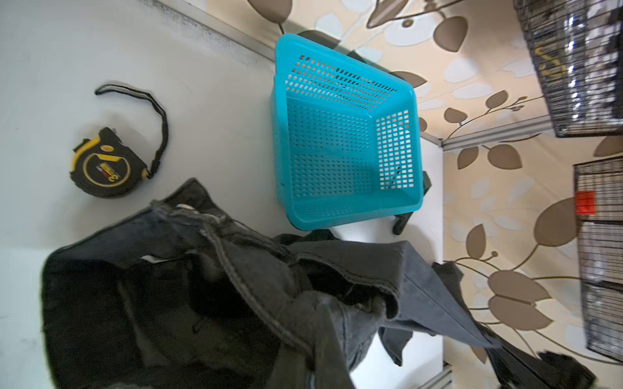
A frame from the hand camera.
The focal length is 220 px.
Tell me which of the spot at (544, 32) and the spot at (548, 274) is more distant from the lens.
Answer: The spot at (548, 274)
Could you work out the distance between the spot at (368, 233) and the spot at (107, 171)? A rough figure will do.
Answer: ~19 in
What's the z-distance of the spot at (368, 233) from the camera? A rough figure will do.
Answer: ~21 in
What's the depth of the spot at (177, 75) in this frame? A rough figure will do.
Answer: ~12 in
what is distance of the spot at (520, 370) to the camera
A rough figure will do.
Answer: ~11 in
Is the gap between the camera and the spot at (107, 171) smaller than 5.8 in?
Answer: No
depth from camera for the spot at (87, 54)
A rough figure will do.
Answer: ~10 in
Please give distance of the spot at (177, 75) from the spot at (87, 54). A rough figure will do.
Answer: ~4 in
